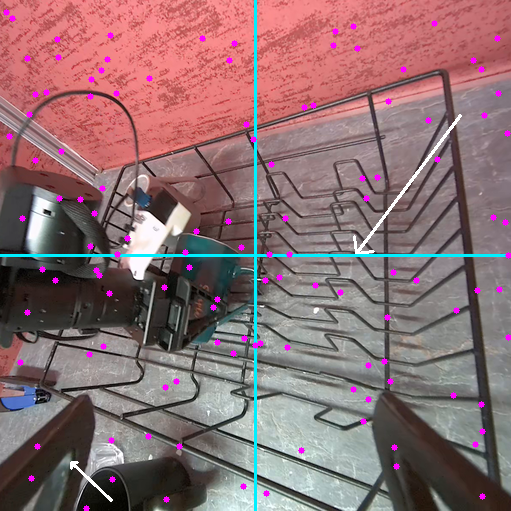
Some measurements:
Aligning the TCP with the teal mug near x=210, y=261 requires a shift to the left.
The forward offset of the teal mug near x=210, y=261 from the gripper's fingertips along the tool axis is 22 cm.
